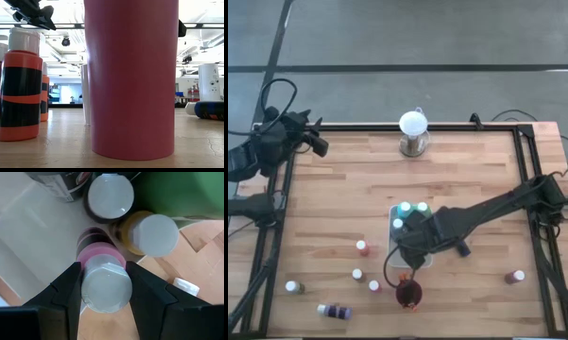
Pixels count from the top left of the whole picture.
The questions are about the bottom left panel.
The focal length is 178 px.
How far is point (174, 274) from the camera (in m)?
0.217
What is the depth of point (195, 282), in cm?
21.9
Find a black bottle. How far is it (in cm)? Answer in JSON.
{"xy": [108, 196], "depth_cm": 10.3}
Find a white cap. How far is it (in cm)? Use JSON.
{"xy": [105, 288], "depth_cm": 8.8}
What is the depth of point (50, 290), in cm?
6.9
